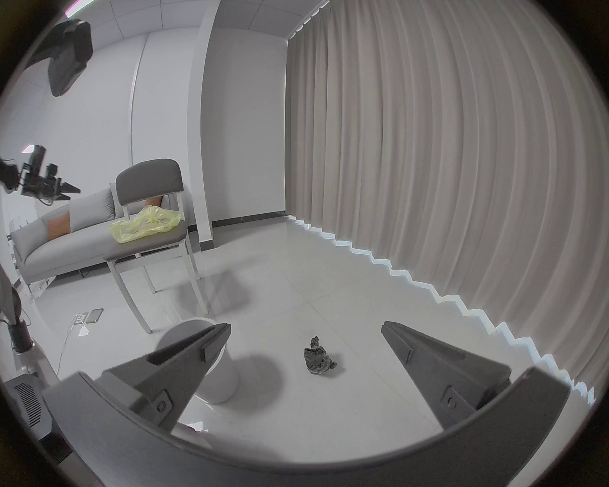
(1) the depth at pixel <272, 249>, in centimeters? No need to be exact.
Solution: 147 cm
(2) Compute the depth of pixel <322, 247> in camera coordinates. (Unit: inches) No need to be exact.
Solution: 59 in
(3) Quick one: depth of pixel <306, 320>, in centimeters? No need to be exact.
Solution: 75 cm
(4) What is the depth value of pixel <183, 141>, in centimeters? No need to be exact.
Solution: 147 cm
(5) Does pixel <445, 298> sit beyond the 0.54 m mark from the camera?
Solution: Yes
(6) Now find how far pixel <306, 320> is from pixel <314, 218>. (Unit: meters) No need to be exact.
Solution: 1.32 m
